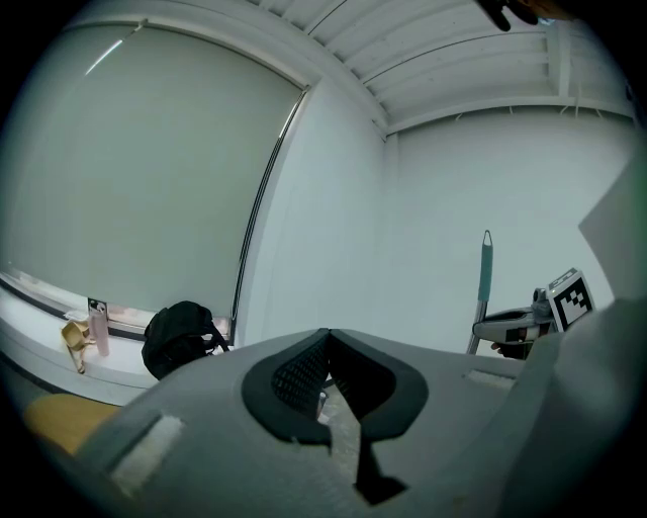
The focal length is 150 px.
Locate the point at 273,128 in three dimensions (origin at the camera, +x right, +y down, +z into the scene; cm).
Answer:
(-37.3, -91.5, 87.1)

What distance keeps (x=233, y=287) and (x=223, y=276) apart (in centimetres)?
8.9

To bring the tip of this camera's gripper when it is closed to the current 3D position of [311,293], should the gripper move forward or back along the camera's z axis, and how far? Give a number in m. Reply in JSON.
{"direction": "forward", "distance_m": 0.842}

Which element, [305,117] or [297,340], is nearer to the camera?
[297,340]

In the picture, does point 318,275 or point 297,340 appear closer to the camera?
point 297,340

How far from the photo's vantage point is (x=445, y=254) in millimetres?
1004

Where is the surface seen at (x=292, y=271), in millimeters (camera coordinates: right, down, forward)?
(-187, 82, 852)

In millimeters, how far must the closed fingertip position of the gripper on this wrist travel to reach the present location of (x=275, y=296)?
753

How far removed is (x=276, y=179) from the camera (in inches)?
30.20

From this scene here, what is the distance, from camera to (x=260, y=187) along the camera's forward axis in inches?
35.03

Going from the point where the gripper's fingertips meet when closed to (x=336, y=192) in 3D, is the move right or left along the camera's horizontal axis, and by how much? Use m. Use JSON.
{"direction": "right", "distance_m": 0.065}

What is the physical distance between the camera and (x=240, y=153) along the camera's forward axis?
0.77 m

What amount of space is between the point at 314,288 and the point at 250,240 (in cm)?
50.7

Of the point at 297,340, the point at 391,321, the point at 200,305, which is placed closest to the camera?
the point at 297,340

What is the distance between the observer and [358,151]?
1.17 metres

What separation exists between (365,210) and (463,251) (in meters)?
0.84

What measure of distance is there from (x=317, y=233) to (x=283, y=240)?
0.24 metres

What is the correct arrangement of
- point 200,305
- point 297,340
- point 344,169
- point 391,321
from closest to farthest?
point 297,340
point 200,305
point 344,169
point 391,321

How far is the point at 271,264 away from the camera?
75.6 cm

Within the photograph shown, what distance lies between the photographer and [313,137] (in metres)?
0.86

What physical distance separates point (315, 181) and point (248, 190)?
42.6 centimetres

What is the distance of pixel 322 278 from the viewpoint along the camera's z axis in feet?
3.29

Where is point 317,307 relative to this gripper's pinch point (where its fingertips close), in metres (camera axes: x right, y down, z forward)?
(-0.060, 0.279, 0.881)

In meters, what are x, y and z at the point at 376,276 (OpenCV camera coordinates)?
(0.463, 0.178, 1.352)

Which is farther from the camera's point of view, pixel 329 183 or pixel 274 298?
pixel 329 183

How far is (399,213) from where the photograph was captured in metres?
1.31

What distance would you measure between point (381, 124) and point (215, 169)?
170.3cm
